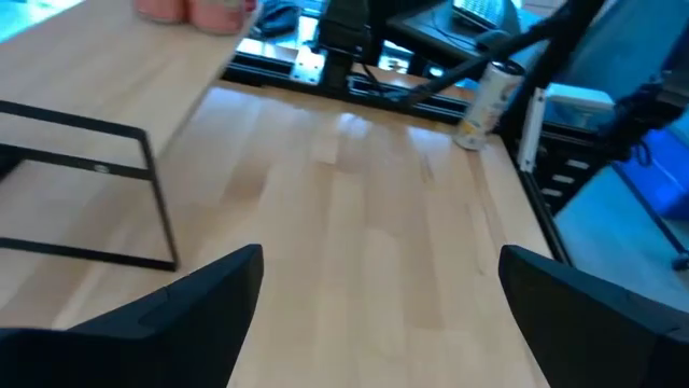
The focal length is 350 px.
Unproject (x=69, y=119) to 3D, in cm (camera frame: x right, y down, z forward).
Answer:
(-19.2, -5.4, 23.8)

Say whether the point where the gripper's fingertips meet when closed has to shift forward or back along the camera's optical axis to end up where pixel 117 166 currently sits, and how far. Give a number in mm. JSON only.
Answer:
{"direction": "forward", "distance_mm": 154}

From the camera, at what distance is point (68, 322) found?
1.025 ft

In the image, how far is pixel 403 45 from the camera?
87.6cm

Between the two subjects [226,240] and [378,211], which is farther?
[378,211]

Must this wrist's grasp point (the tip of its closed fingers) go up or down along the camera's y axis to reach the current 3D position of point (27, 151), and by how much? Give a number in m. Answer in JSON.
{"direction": "up", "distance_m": 0.053}

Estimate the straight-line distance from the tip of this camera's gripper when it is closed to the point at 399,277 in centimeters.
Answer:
32.4

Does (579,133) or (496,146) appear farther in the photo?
(579,133)

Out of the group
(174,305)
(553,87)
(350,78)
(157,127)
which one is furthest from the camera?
(553,87)

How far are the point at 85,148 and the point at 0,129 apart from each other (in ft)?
0.201

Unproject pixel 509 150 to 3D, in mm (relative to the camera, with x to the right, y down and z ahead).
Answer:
(316, -92, 675)

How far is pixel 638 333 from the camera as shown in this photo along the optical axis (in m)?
0.060

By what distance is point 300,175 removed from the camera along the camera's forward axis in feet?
1.660

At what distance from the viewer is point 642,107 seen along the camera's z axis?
2.141 feet

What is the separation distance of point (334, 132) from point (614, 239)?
77.49 inches

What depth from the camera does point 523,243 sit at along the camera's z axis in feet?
1.659

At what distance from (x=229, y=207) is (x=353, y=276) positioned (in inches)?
7.02

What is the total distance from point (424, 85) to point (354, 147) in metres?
0.194

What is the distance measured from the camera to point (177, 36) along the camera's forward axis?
0.415 meters

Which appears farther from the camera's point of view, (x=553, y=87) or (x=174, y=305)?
(x=553, y=87)

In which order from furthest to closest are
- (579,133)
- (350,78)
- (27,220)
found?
(579,133)
(350,78)
(27,220)

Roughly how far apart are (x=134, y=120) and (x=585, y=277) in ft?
1.104

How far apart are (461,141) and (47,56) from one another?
23.07 inches

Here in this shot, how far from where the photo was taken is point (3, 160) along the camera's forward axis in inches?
15.89

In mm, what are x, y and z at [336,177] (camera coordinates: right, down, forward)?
(-17, -30, 520)

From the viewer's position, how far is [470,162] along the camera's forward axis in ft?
2.032

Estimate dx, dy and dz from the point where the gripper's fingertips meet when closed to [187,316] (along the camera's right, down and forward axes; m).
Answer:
(-0.041, 0.004, -0.043)
